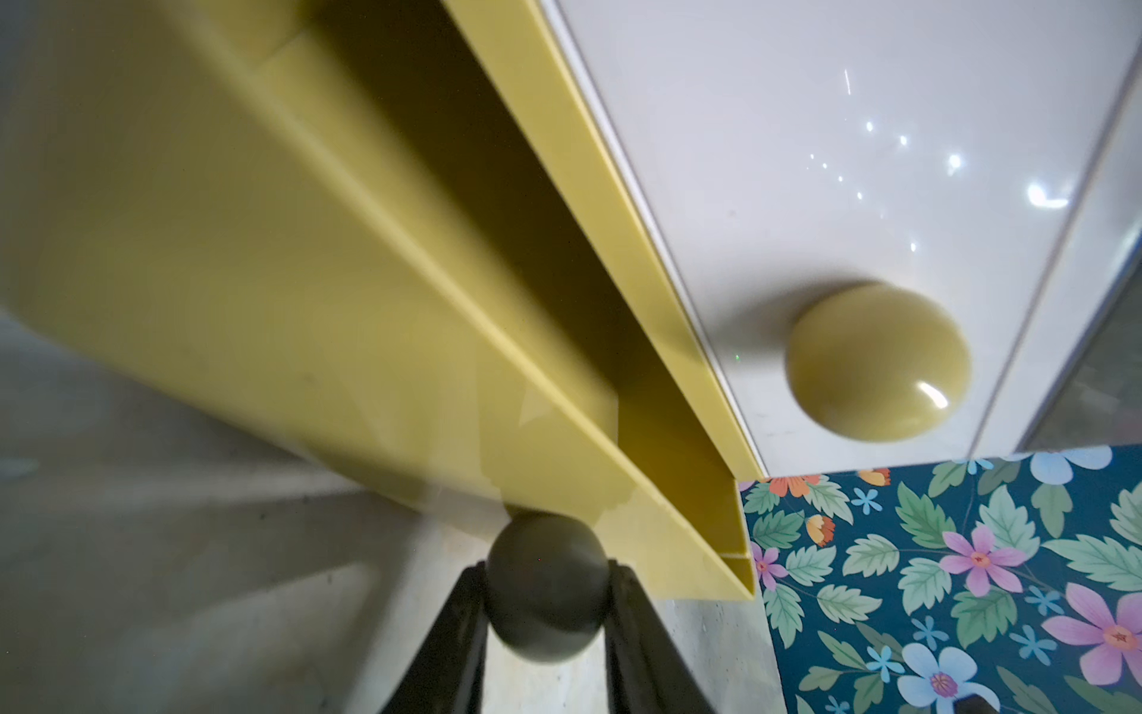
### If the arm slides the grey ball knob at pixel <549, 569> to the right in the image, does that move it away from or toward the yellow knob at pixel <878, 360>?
toward

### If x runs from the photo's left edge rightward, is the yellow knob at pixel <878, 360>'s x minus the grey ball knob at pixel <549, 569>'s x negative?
no

